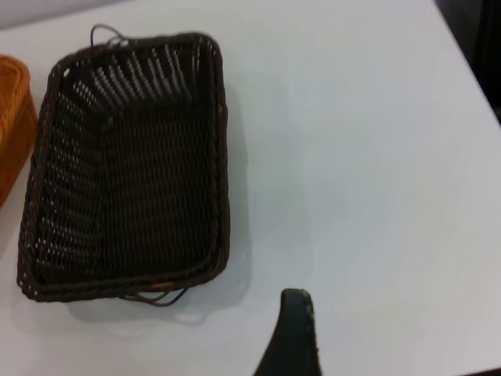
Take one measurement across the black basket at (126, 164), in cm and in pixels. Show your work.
Real size ≈ 21.5 cm
Edge pixels: (30, 162), (227, 168)
Size in the image = sqrt((227 - 30)^2 + (168 - 162)^2) = 197 px
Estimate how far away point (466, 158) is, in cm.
52.9
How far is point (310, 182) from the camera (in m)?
0.541
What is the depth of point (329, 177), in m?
0.541
